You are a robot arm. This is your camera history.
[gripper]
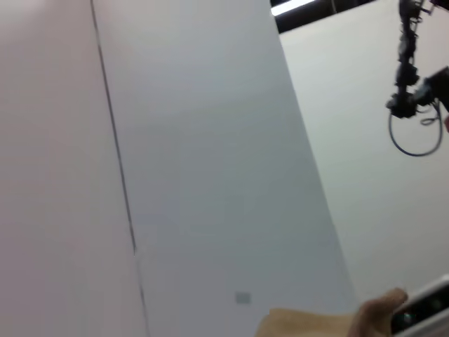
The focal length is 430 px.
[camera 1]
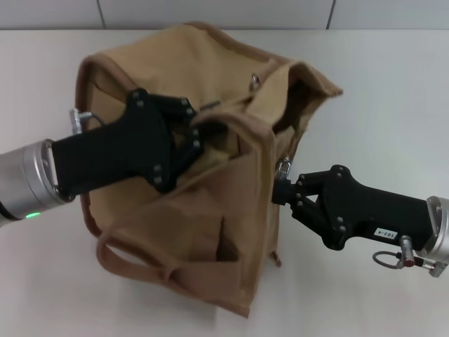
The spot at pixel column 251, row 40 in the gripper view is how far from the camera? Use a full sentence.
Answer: The image puts the spot at pixel column 251, row 40 in the gripper view at a depth of 869 mm.
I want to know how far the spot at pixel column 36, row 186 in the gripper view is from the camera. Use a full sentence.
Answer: In camera coordinates, the spot at pixel column 36, row 186 in the gripper view has a depth of 621 mm.
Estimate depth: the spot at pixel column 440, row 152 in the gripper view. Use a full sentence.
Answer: Measured from the camera, the spot at pixel column 440, row 152 in the gripper view is 1506 mm away.
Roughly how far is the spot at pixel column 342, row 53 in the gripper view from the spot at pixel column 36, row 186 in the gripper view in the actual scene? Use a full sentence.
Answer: The segment joining the spot at pixel column 342, row 53 in the gripper view and the spot at pixel column 36, row 186 in the gripper view has a length of 1416 mm.
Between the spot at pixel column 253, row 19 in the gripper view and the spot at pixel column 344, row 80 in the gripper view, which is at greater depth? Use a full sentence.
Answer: Between the spot at pixel column 253, row 19 in the gripper view and the spot at pixel column 344, row 80 in the gripper view, the more distant from the lens is the spot at pixel column 344, row 80 in the gripper view.
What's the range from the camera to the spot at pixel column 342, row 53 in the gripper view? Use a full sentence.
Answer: The camera's distance to the spot at pixel column 342, row 53 in the gripper view comes out to 1715 mm.
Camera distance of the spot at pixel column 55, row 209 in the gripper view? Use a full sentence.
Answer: Relative to the camera, the spot at pixel column 55, row 209 in the gripper view sits at a depth of 651 mm.
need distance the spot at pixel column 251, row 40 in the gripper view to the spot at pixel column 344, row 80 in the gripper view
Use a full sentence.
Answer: Measured point to point, the spot at pixel column 251, row 40 in the gripper view and the spot at pixel column 344, row 80 in the gripper view are 908 mm apart.
